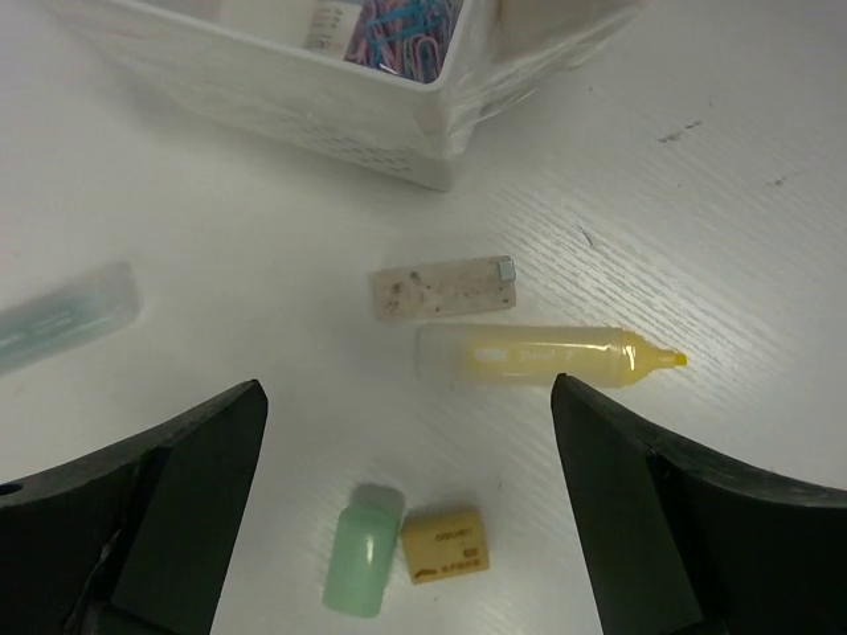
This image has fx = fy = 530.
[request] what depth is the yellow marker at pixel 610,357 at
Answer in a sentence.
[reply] The yellow marker at pixel 610,357 has a depth from the camera of 200 millimetres.
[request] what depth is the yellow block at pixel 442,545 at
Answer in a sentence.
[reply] The yellow block at pixel 442,545 has a depth from the camera of 207 millimetres.
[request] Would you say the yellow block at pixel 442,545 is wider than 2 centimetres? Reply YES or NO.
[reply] YES.
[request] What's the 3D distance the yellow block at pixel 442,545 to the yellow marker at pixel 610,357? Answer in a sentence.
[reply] The yellow marker at pixel 610,357 lies at a distance from the yellow block at pixel 442,545 of about 99 millimetres.
